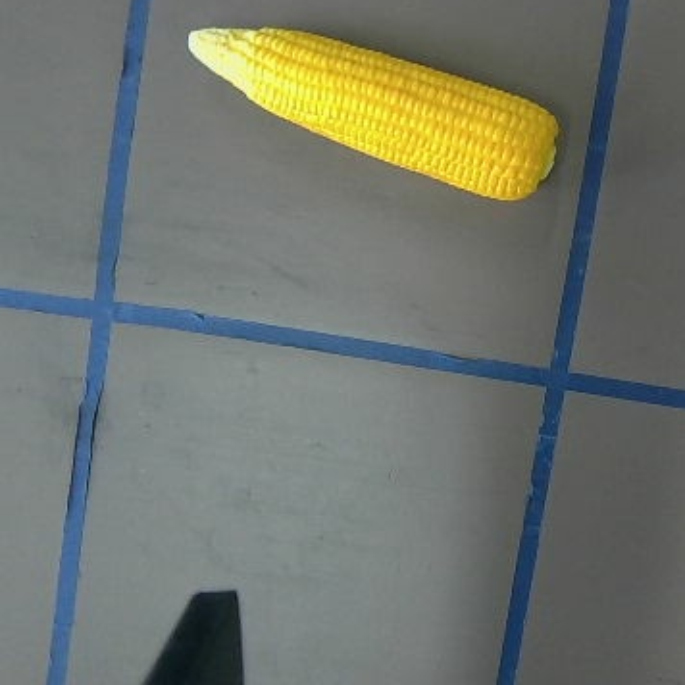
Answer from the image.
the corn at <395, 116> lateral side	Left.
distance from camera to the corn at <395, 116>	0.410 m.
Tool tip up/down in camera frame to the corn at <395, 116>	Up.
